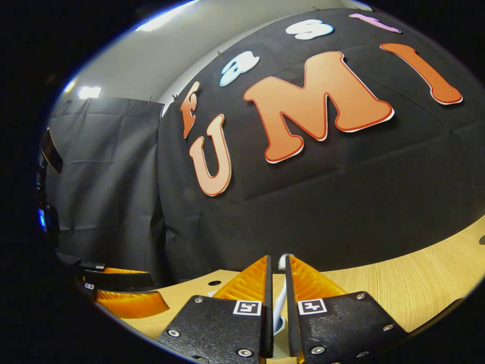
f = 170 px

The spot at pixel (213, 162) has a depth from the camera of 0.603 m.
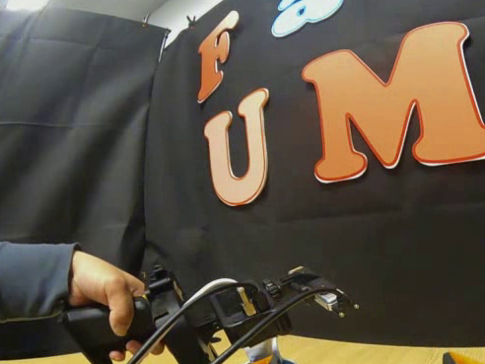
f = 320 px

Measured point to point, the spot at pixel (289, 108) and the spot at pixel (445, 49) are 0.349 m apart.
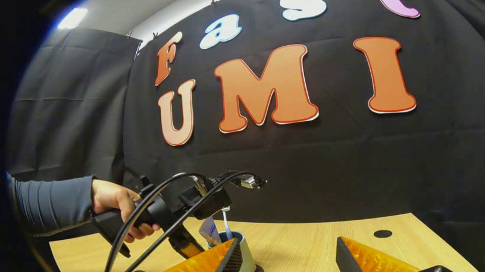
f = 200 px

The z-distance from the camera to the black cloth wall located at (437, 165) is 0.315 m.
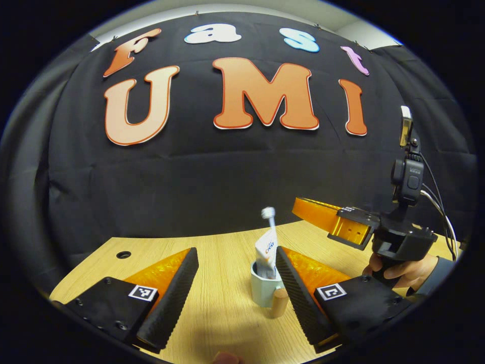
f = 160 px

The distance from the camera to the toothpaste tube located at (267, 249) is 0.214 m.
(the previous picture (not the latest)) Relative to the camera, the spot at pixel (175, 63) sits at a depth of 0.857 m.
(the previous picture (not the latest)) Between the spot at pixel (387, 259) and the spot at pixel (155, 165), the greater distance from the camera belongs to the spot at pixel (155, 165).
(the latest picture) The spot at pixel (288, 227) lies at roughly 0.583 m from the camera.
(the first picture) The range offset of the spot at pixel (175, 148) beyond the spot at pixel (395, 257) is 0.613 m.
